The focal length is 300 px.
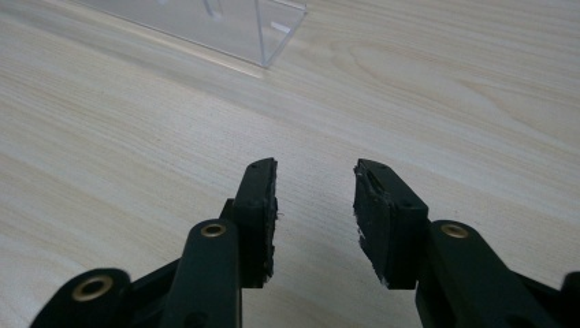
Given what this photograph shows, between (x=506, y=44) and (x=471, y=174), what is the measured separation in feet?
0.35

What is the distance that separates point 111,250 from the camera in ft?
0.45

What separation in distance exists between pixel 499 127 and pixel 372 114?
7.1 cm

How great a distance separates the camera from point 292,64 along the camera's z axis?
18.8 cm

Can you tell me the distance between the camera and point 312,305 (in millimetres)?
125

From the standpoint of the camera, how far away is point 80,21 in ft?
0.69

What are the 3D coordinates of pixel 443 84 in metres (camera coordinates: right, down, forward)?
(0.094, -0.048, 0.180)

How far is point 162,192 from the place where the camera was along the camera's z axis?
0.15 m

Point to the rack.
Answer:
[264, 36]

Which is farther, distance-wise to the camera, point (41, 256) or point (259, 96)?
point (259, 96)

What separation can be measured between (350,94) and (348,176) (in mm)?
54

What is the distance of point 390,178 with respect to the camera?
0.09 meters

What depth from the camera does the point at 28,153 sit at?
0.524ft

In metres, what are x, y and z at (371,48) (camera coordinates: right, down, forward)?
(0.054, -0.076, 0.194)

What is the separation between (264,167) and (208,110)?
92mm

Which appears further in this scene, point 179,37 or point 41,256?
point 179,37

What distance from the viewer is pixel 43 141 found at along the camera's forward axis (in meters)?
0.16

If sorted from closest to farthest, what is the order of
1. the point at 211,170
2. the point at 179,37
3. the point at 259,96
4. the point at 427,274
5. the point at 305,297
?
the point at 427,274 < the point at 305,297 < the point at 211,170 < the point at 259,96 < the point at 179,37
